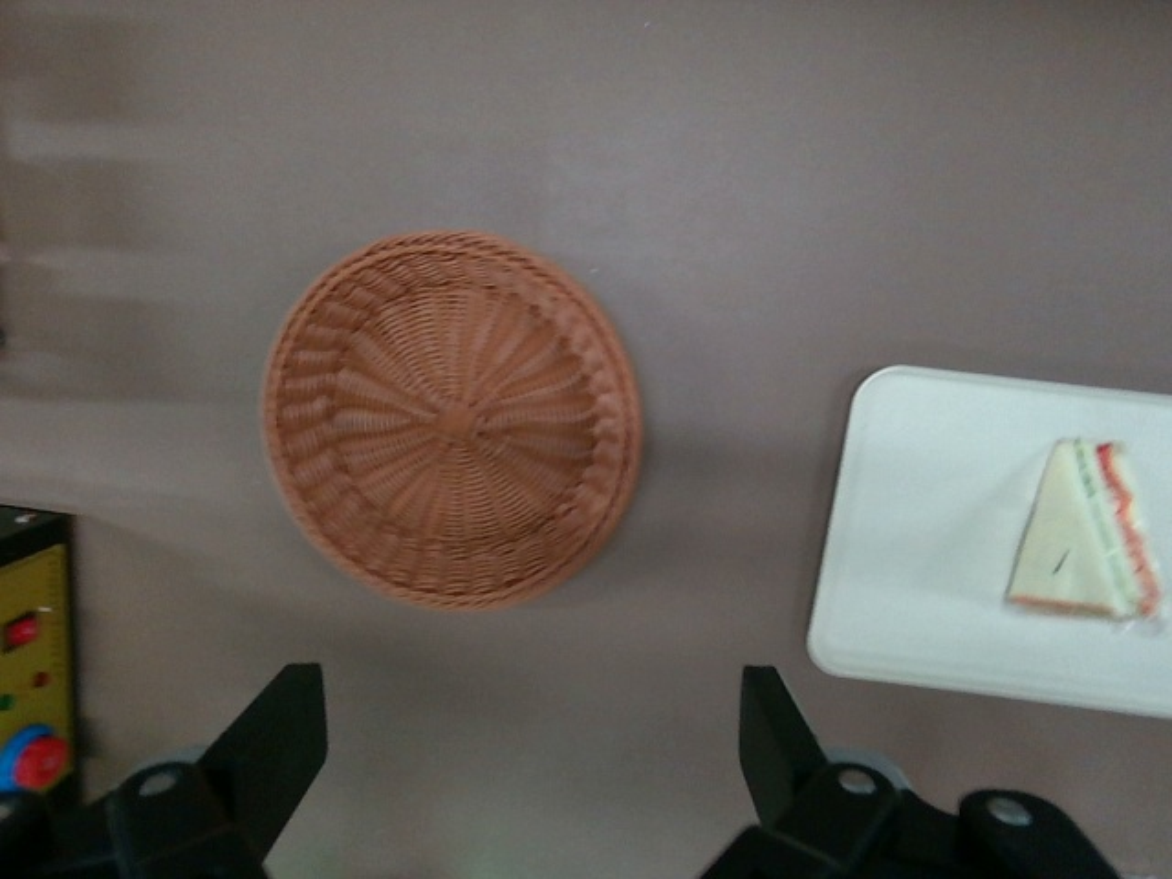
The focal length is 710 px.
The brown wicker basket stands 5.8 cm high.
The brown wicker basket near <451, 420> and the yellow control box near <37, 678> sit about 43.3 cm from each other.
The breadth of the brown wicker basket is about 29.0 cm.
